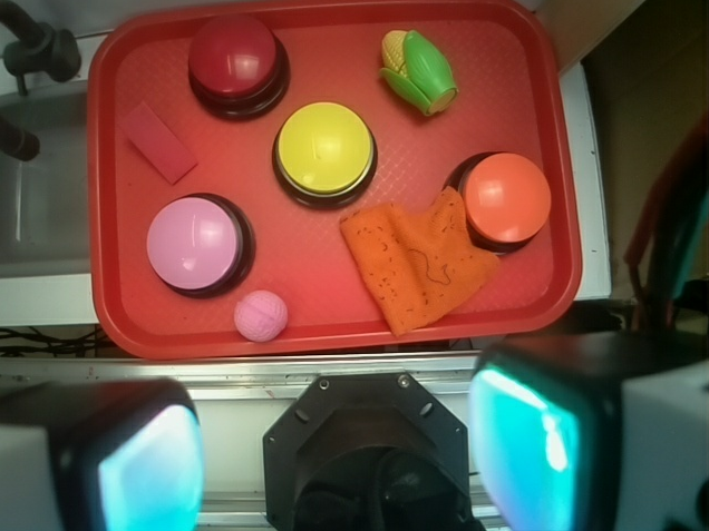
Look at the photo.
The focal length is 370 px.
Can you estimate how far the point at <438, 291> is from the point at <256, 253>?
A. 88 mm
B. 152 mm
B
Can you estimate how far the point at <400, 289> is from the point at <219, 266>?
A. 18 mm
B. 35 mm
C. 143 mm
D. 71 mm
C
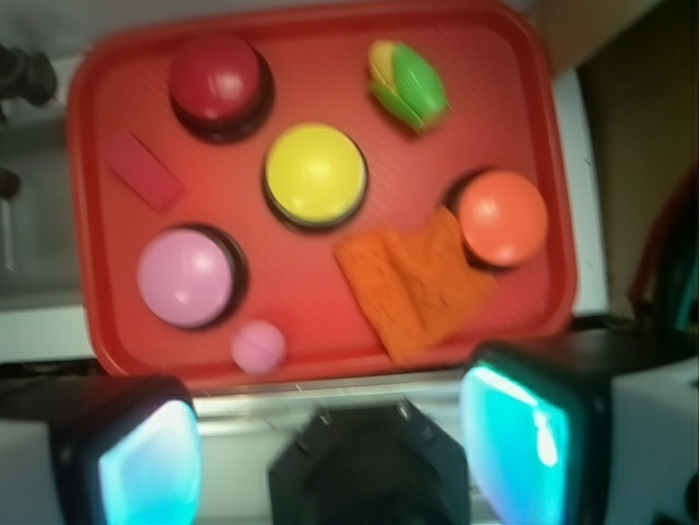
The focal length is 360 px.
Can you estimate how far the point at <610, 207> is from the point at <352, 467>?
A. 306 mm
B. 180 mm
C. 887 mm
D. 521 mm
A
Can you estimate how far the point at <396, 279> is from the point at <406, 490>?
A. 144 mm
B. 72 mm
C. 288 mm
A
